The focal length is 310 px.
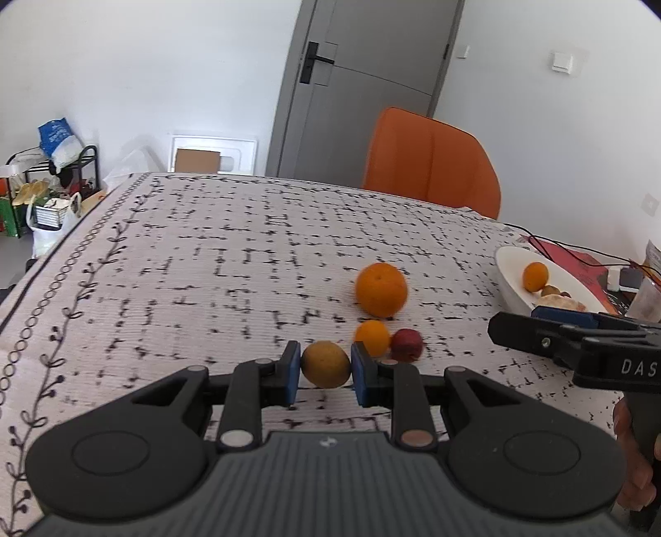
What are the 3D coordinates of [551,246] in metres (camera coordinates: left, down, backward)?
(-0.524, -0.069, -0.581)

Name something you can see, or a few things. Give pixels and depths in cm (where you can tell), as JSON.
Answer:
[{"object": "clear cup", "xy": [645, 298]}, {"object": "white plate", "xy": [512, 273]}, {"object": "small yellow-brown fruit", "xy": [325, 364], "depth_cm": 13.0}, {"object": "red fruit", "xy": [407, 345], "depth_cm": 19.6}, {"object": "orange chair", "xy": [430, 159], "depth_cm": 78.4}, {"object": "red mat", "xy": [578, 264], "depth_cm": 55.1}]

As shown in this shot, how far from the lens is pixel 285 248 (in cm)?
28.7

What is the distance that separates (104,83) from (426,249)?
1.786 m

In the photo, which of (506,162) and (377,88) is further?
(377,88)

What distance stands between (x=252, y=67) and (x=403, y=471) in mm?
1669

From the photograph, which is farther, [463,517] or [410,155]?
[410,155]

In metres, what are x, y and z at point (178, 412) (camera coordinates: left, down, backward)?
(0.037, 0.034, -0.065)

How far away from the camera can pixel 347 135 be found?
61.65 inches

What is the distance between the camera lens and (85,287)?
180mm

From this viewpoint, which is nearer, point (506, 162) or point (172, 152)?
point (506, 162)

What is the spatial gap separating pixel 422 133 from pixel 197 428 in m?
0.853

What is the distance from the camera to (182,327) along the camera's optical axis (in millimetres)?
181

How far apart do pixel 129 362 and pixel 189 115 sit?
158.8cm

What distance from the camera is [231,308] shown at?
0.670ft

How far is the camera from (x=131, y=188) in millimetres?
332

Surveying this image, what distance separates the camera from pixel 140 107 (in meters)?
1.212

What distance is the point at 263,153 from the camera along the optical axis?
60.76 inches
